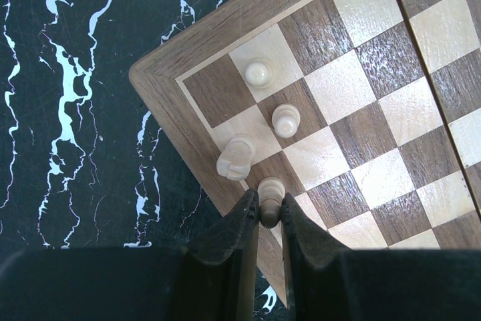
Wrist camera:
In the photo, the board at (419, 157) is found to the right of the gripper.
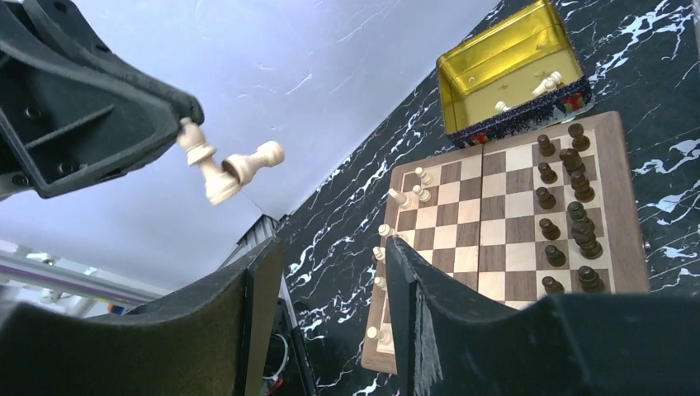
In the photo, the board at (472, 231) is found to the right of the gripper.
